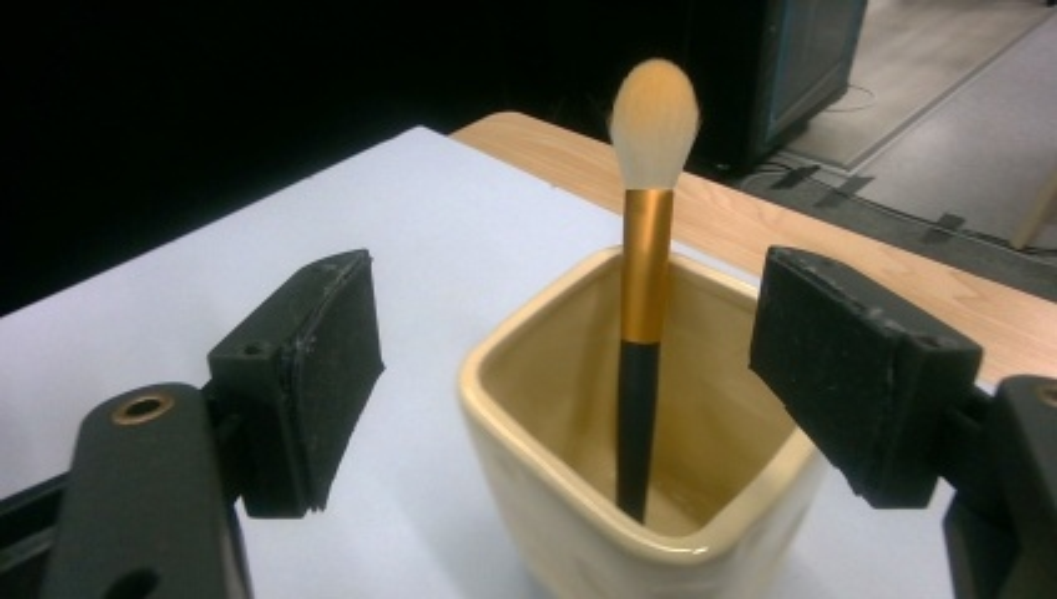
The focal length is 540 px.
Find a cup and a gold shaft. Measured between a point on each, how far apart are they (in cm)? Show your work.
Cup: pixel (739, 467), depth ≈ 19.0 cm
Gold shaft: pixel (646, 203), depth ≈ 16.1 cm
Gap in the image plane ≈ 9.6 cm
Depth gap = 19.0 − 16.1 = 2.9 cm
Straight-line distance = √(gap in the image plane² + depth gap²) = √(9.6² + 2.9²) = 10.0 cm
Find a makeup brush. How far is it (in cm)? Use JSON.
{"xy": [654, 168], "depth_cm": 15.8}
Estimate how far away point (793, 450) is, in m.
0.116
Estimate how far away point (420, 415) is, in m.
0.279
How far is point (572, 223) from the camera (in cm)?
38.4
